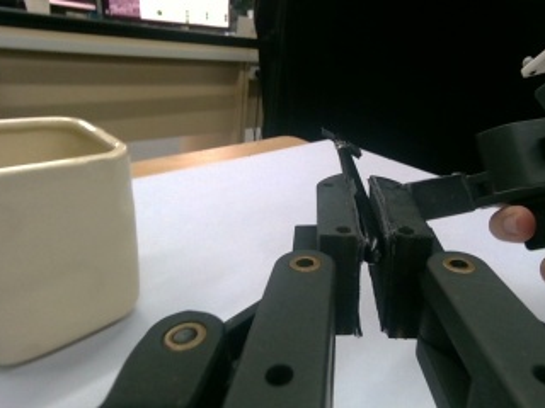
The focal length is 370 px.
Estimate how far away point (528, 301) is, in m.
0.307
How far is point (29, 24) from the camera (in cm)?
92.5
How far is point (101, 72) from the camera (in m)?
1.413
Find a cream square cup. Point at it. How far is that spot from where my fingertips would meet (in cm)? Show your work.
Where the fingertips would meet: at (355, 210), depth ≈ 11.2 cm
Cream square cup: at (50, 252), depth ≈ 17.4 cm
Forward = object depth - fingertip depth = 17.4 - 11.2 = 6.2 cm
Right of the fingertips ≈ -13.9 cm
Down from the fingertips ≈ 2.1 cm
Straight-line distance = √(forward² + right² + down²) = √(6.2² + (-13.9)² + 2.1²) = 15.4 cm
